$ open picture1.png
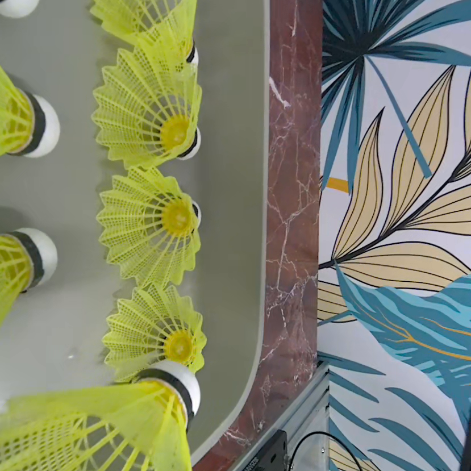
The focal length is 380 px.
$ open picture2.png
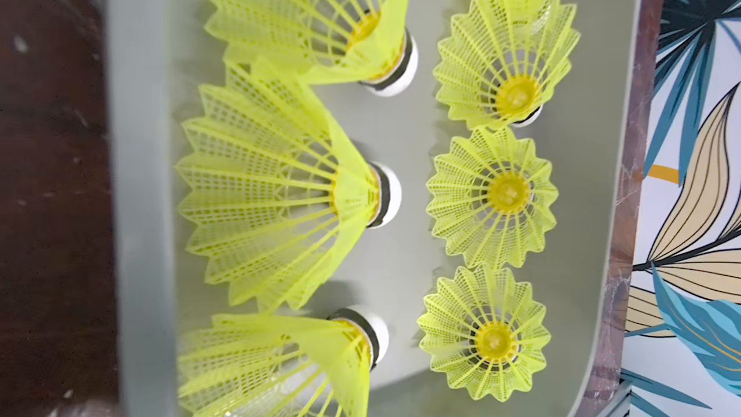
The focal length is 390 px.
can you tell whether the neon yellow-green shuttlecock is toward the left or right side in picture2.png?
right

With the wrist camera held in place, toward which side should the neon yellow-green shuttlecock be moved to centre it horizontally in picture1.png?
right

